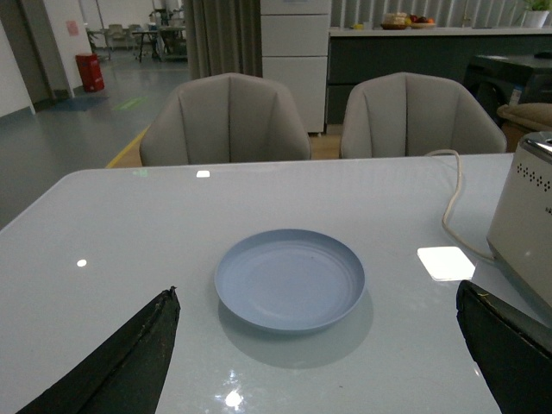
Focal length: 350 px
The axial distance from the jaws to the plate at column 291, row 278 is 290 mm.
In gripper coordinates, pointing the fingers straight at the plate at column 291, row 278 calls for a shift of 12 mm to the right and 248 mm down.
